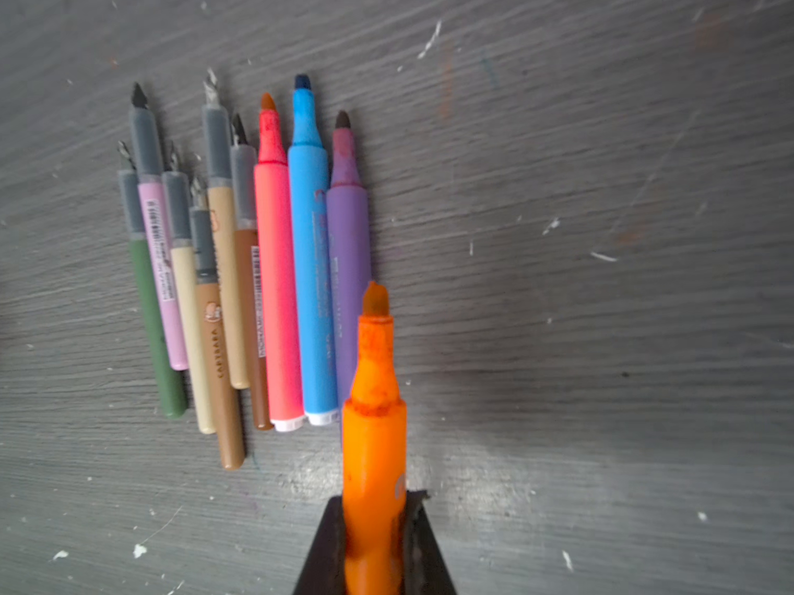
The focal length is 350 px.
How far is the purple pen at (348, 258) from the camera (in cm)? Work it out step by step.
Actual span ≈ 1.5 cm
Opposite edges: (329, 259), (371, 257)
Span in the image = √((371 - 329)² + (259 - 257)²) = 42 px
Distance from the camera = focal length · actual span / span in the image = 350 · 1.5 / 42 = 12.5 cm
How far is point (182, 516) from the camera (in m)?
0.18
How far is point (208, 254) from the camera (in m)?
0.15
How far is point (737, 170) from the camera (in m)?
0.10
